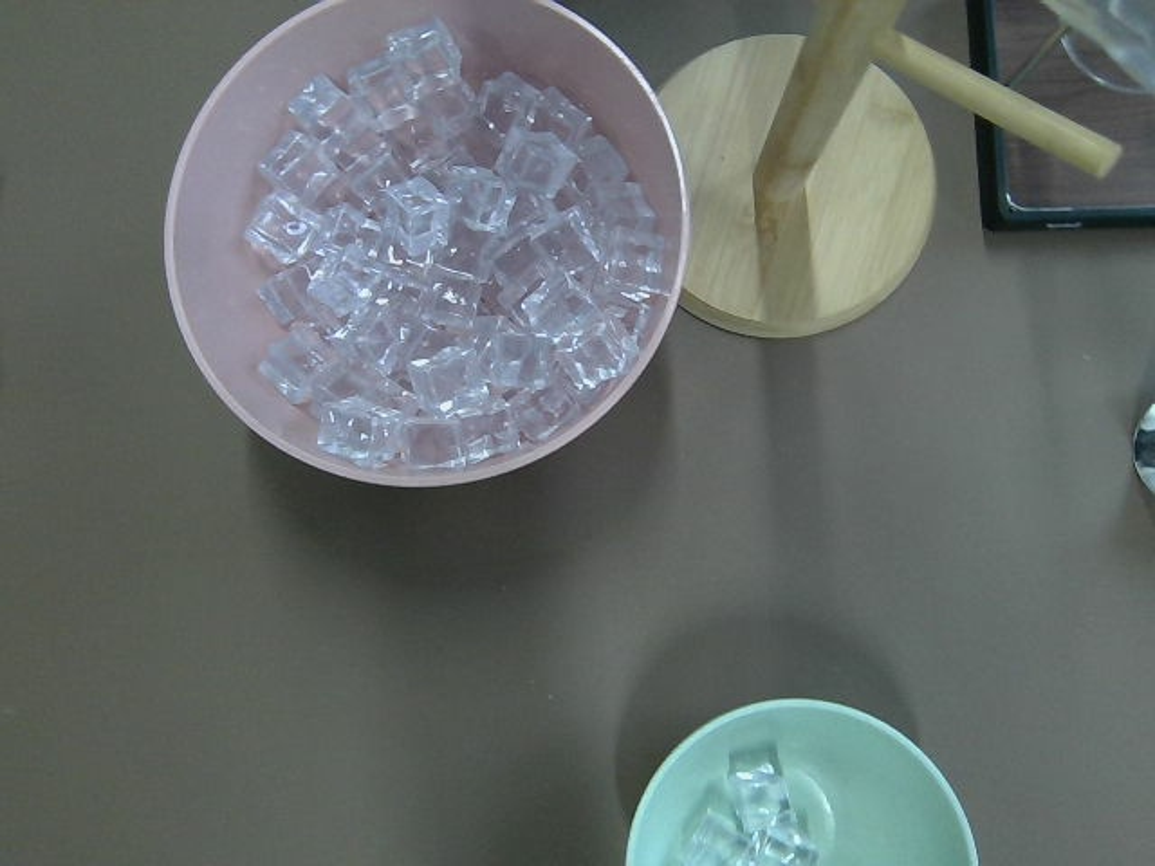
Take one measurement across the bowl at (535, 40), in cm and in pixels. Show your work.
Physical size: about 19.7 cm
Opposite edges: (165, 243), (686, 243)
Size in the image = 686 - 165 = 521 px
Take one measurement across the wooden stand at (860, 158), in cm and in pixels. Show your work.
Physical size: about 12.6 cm
Opposite edges: (789, 36), (917, 255)
Size in the image = sqrt((917 - 789)^2 + (255 - 36)^2) = 254 px
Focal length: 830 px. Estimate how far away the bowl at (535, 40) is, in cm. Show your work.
Depth = focal length * physical size / size in the image = 830 * 19.7 / 521 = 31.4 cm
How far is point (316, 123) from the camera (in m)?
0.36
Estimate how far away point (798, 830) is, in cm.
37.9
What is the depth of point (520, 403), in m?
0.34
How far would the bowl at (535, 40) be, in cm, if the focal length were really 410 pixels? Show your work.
Depth = focal length * physical size / size in the image = 410 * 19.7 / 521 = 15.5 cm
